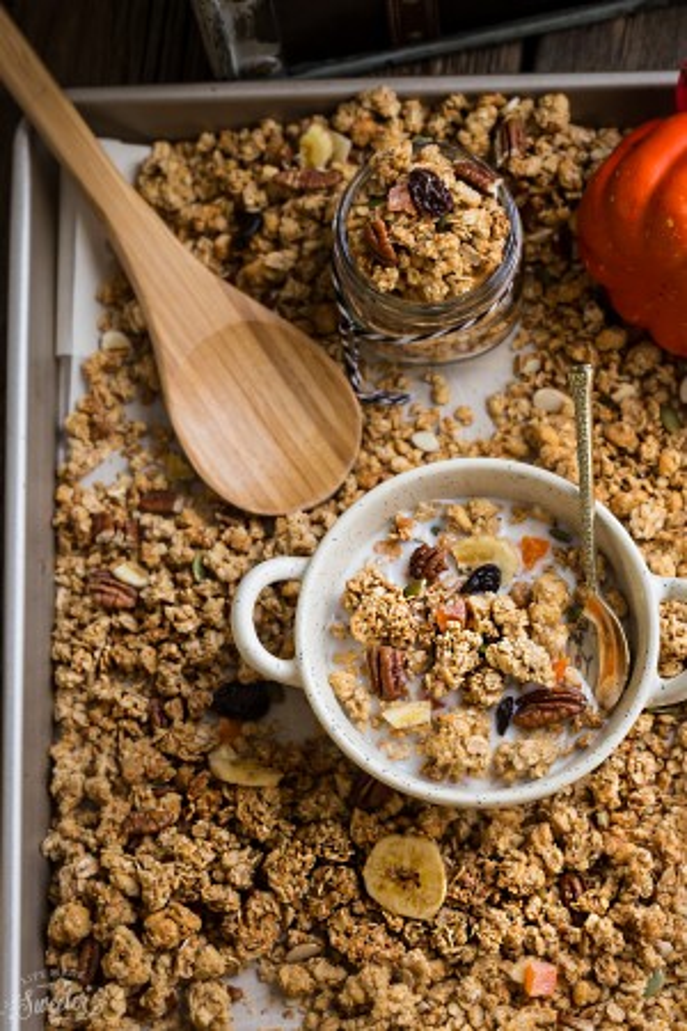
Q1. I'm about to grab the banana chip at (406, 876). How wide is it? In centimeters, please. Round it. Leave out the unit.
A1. 3

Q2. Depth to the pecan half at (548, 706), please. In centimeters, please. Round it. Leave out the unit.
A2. 88

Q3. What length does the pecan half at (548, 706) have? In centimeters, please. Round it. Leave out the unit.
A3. 3

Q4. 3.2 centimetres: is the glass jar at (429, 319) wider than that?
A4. Yes.

